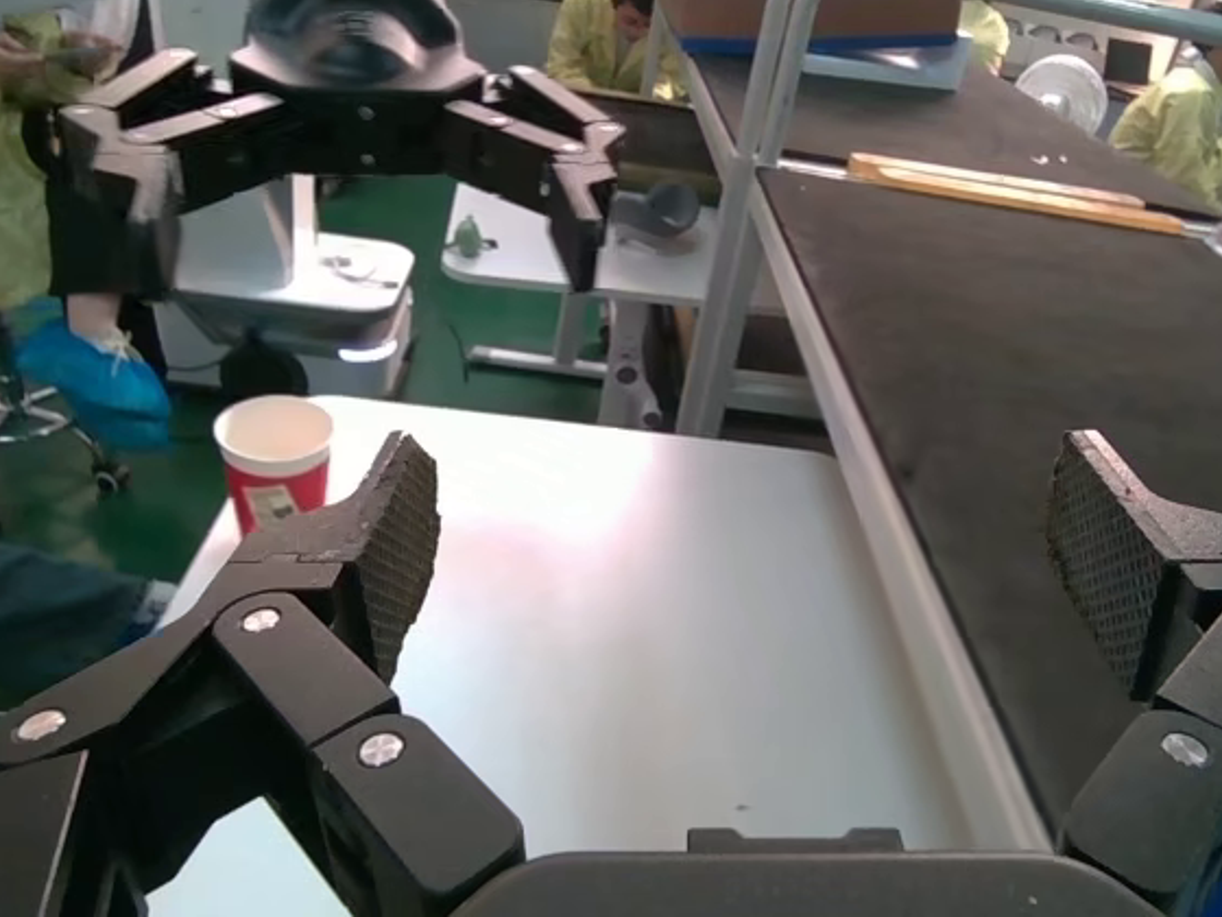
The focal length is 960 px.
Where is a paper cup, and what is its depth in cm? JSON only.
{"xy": [273, 431], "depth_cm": 70.8}
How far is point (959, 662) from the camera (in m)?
0.424
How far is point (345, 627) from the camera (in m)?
0.113
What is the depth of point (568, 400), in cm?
226.3
